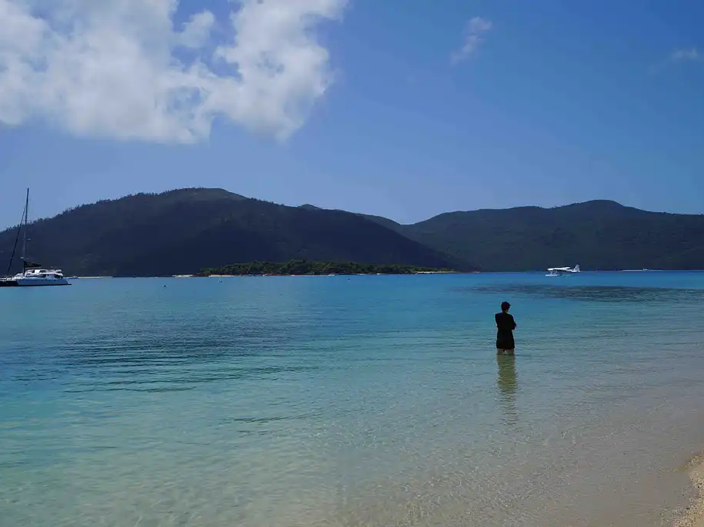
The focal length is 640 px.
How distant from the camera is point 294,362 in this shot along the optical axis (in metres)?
23.1

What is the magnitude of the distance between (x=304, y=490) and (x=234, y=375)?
11.4 metres

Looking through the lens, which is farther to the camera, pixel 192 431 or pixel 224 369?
pixel 224 369

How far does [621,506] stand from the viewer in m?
8.21

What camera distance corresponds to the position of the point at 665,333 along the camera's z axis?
3181 cm

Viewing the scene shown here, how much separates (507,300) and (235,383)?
55.1 m

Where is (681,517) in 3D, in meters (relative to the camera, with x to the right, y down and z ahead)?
(3.97, 3.07, 7.76)

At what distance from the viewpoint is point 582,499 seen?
27.9ft

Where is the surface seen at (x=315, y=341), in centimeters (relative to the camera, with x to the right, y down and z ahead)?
(-174, 374, 3050)

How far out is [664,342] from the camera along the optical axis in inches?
1089

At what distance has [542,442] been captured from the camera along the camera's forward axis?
11359 millimetres

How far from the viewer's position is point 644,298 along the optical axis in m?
69.0

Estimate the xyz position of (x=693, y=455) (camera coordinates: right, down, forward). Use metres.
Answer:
(5.51, 3.11, 10.38)

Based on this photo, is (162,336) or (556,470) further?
(162,336)

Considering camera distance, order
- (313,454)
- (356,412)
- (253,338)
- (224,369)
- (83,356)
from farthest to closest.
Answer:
(253,338) > (83,356) > (224,369) > (356,412) > (313,454)

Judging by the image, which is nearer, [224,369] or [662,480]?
[662,480]

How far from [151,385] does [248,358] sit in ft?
20.2

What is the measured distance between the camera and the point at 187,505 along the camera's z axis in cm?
870

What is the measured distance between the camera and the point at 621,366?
67.6 ft

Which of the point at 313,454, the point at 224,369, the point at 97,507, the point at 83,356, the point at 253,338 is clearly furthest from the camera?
the point at 253,338

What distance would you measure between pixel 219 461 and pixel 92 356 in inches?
693

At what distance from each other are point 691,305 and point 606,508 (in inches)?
2204

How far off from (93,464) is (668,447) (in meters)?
9.72
